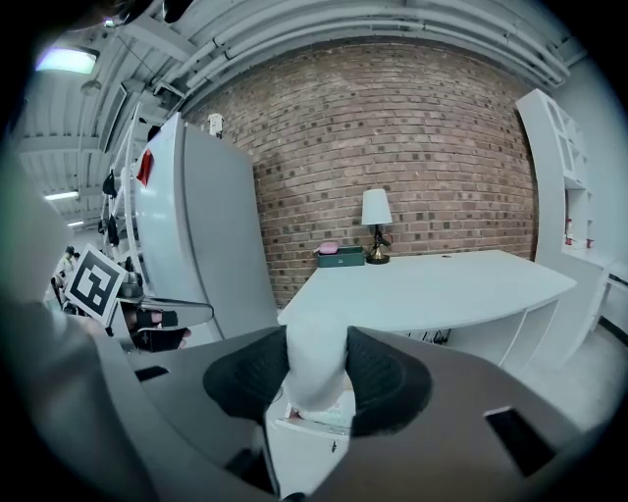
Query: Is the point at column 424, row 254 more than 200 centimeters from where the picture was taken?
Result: no
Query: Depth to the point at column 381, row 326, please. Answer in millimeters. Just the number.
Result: 343
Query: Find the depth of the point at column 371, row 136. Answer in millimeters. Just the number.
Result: 771
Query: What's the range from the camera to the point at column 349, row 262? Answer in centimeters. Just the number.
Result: 80.6
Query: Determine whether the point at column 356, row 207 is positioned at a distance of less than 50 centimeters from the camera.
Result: no
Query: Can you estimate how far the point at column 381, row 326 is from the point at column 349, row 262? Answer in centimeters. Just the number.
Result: 48.2
